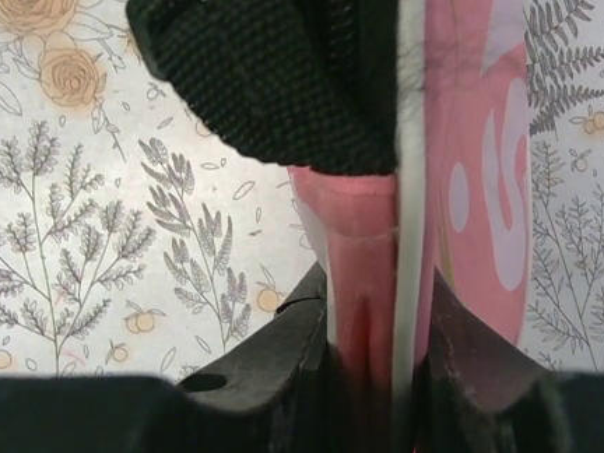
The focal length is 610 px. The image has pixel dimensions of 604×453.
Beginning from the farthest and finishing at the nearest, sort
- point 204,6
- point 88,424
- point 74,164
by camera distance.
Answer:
point 74,164, point 204,6, point 88,424

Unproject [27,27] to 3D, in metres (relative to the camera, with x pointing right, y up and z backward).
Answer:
(-0.124, 0.092, -0.289)

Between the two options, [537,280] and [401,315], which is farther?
[537,280]

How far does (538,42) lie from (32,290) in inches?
10.77

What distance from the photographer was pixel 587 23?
0.921 feet

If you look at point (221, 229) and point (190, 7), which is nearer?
point (190, 7)

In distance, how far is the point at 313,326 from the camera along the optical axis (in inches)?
3.97

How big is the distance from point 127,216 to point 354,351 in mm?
227

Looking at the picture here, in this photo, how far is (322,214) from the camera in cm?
8.6

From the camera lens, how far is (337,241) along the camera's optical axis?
87 millimetres

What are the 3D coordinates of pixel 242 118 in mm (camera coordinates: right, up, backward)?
(-8, 14, -81)

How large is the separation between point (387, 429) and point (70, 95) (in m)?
0.248

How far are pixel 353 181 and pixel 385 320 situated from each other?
23mm

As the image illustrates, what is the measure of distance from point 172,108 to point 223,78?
222 mm

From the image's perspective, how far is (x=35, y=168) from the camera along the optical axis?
299 millimetres

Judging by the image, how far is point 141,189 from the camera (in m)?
0.299

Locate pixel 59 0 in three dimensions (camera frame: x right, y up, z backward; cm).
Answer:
(-11.0, 10.4, -28.7)

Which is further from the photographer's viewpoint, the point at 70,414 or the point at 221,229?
the point at 221,229

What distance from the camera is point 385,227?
0.278 feet

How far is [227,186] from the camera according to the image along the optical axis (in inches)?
11.73

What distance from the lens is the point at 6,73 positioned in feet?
0.960

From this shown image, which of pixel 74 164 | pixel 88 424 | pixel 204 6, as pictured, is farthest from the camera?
pixel 74 164

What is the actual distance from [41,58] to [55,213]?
0.072 m
